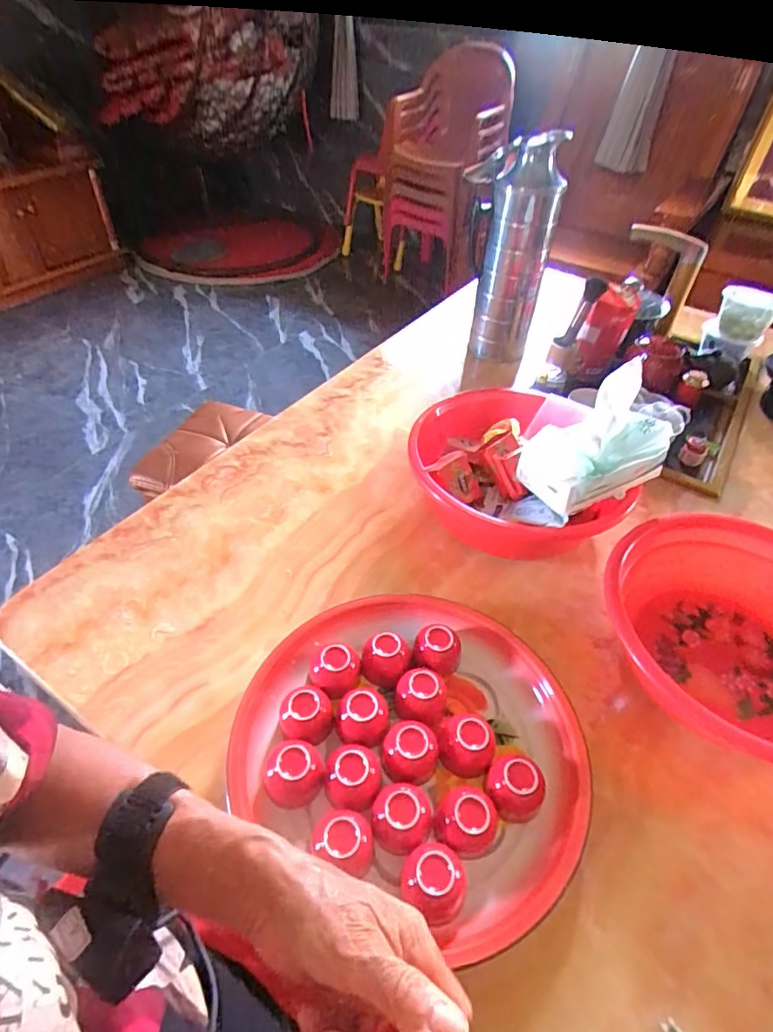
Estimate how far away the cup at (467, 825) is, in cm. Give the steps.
Edges: (467, 785), (467, 857)
Physical span ≈ 6.4 cm
Apparent span = 857 - 785 = 72 px
Focal length ≈ 530 px
Distance = focal length × physical span / apparent span = 530 × 6.4 / 72 = 47.1 cm
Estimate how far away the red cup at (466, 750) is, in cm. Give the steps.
Edges: (466, 713), (466, 778)
Physical span ≈ 6.3 cm
Apparent span = 778 - 713 = 65 px
Distance = focal length × physical span / apparent span = 530 × 6.3 / 65 = 51.4 cm
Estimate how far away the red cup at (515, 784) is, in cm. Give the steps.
Edges: (514, 753), (514, 822)
Physical span ≈ 6.5 cm
Apparent span = 822 - 753 = 69 px
Distance = focal length × physical span / apparent span = 530 × 6.5 / 69 = 49.9 cm
